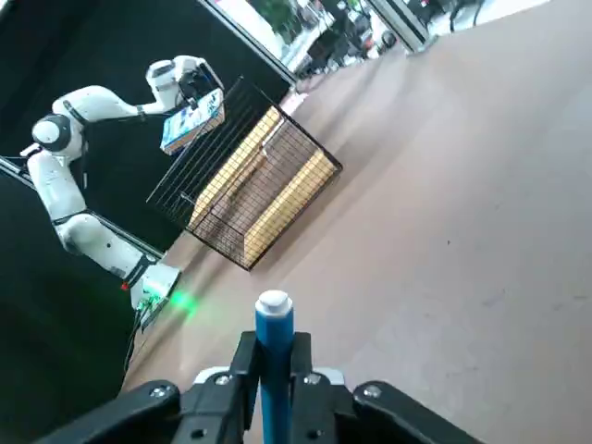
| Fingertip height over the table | 17.9 cm |
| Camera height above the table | 26.0 cm |
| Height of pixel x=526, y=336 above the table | 0.0 cm |
